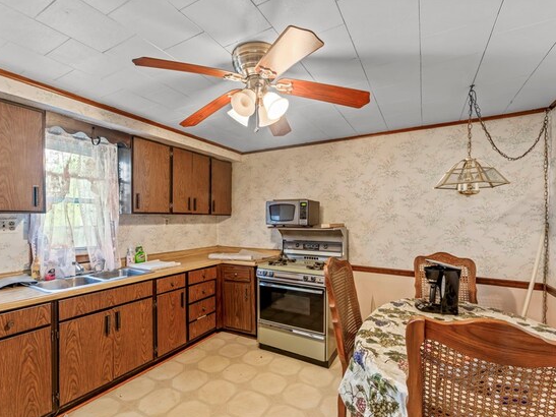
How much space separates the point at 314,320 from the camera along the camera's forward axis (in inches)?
108

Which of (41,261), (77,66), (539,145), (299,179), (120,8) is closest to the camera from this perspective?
(120,8)

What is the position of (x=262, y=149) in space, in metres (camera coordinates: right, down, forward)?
(-0.23, -0.82, 3.89)

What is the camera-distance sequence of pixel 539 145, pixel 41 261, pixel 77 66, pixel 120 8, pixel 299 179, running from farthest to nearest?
pixel 299 179 → pixel 539 145 → pixel 41 261 → pixel 77 66 → pixel 120 8

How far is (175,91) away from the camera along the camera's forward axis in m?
2.05

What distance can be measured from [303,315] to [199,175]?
210 cm

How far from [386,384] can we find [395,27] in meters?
1.62

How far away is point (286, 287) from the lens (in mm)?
2899

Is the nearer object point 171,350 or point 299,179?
point 171,350

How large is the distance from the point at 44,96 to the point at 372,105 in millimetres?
2535

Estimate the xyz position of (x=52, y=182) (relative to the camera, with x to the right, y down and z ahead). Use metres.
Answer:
(-1.94, -0.22, 2.31)

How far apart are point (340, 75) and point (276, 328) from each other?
2415 mm

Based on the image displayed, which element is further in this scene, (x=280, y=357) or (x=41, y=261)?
(x=280, y=357)

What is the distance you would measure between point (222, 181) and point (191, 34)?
2.66 meters

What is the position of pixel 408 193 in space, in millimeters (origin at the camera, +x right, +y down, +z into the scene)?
(1381, -158, 3101)

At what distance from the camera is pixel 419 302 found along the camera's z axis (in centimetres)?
207

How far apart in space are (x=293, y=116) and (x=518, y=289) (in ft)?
8.38

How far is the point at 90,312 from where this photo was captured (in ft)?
6.76

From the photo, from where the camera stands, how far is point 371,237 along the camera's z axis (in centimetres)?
328

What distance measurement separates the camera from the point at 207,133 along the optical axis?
125 inches

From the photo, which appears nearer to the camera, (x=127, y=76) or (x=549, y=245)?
(x=127, y=76)

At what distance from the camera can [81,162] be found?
99.5 inches

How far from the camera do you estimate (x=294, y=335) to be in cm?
284
